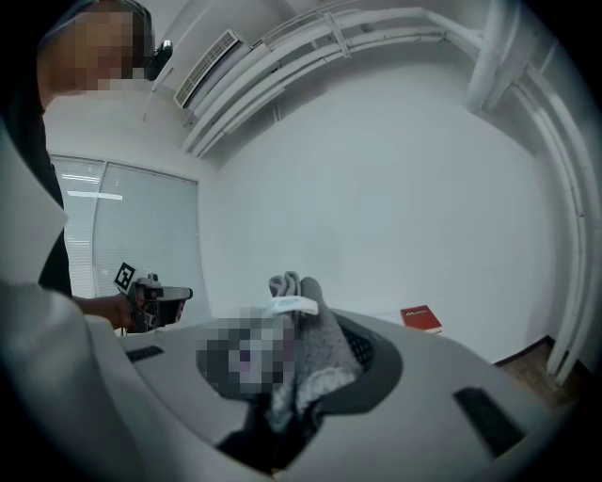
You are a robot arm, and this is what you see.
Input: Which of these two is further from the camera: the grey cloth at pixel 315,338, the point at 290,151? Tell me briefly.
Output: Probably the point at 290,151.
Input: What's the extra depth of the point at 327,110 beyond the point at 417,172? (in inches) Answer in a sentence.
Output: Depth difference is 10.9 inches.
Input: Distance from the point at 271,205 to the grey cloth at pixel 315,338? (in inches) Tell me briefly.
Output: roughly 49.3 inches
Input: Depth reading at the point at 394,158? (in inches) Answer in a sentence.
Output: It's roughly 29.8 inches from the lens.
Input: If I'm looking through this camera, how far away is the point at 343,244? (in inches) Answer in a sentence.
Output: The point at 343,244 sits about 36.7 inches away.
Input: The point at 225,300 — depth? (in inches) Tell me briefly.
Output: Looks like 60.0 inches.
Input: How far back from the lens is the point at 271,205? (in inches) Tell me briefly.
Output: 48.4 inches or so.
